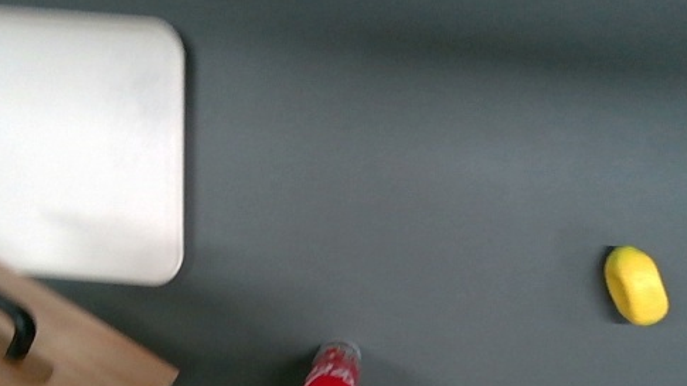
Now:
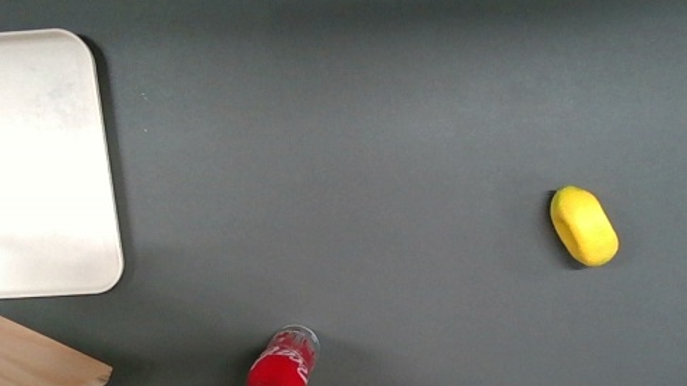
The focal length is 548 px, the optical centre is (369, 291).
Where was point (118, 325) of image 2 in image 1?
[168, 316]
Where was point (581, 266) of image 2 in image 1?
[627, 322]
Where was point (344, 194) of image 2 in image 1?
[409, 221]
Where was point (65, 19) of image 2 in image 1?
[161, 8]
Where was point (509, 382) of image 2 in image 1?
out of view
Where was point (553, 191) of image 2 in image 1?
[611, 247]
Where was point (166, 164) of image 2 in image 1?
[239, 168]
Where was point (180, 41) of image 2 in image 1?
[271, 49]
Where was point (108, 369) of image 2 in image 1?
[175, 373]
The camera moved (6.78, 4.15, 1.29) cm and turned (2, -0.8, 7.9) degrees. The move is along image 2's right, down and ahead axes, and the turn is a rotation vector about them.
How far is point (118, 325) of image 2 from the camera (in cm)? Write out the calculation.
Match in image 1: (168, 316)
Lens distortion: small
Without the rotation = (168, 316) rotated by (-2, 0.8, -7.9) degrees = (183, 362)
Parallax in x = 183 - 118 = 65 px
Pixels from centre = 183 - 369 = -186 px
Depth = (focal length · move right - pixels from centre · move ahead) / parallax = (548 · 6.78 - (-186) · 1.29) / 65 = (3715.44 - (-239.94)) / 65 = 3955.38 / 65 = 60.9 cm
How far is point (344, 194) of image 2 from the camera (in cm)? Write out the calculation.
Match in image 1: (409, 221)
Lens distortion: small
Without the rotation = (409, 221) rotated by (-2, 0.8, -7.9) degrees = (408, 235)
Parallax in x = 408 - 344 = 64 px
Pixels from centre = 408 - 369 = 39 px
Depth = (focal length · move right - pixels from centre · move ahead) / parallax = (548 · 6.78 - 39 · 1.29) / 64 = (3715.44 - 50.31) / 64 = 3665.13 / 64 = 57.3 cm
